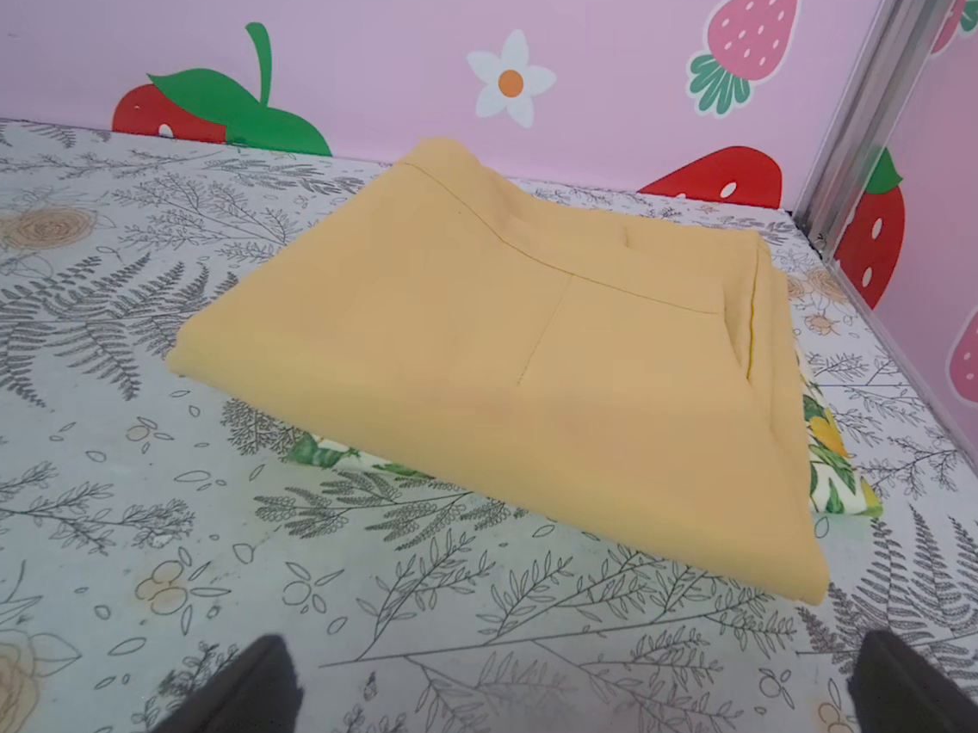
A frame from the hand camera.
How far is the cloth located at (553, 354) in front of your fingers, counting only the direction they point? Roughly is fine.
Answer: 15 centimeters.
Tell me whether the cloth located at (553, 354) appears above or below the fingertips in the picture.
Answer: Above.
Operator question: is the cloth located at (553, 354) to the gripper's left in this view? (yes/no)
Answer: Yes.
